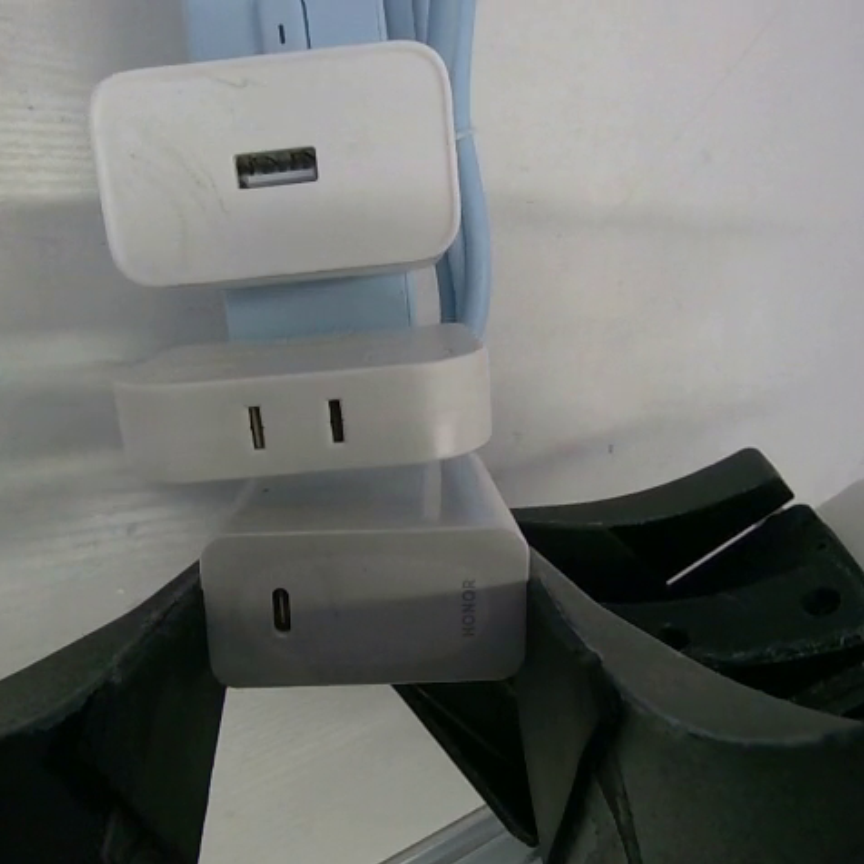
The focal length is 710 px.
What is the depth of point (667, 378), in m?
0.34
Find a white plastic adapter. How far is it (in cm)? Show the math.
Pixel: (296, 164)
Opposite edges: (101, 188), (454, 149)
Span in pixels = √((454 − 101)² + (188 − 149)²) = 355 px
Real span ≈ 5.4 cm
Distance from the camera = focal length × real span ÷ span in pixels = 710 × 5.4 ÷ 355 = 10.8 cm
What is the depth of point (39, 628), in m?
0.20
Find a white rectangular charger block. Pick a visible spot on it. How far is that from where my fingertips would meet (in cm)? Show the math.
Where the fingertips would meet: pixel (375, 558), depth ≈ 14.8 cm
White rectangular charger block: pixel (360, 400), depth ≈ 11.0 cm
Ahead = object depth − fingertip depth = 11.0 − 14.8 = -3.8 cm
Right of the fingertips ≈ 0.0 cm
Down from the fingertips ≈ -3.1 cm
Distance = √(ahead² + right² + down²) = √((-3.8)² + 0.0² + (-3.1)²) = 4.9 cm
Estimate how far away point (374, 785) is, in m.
0.29
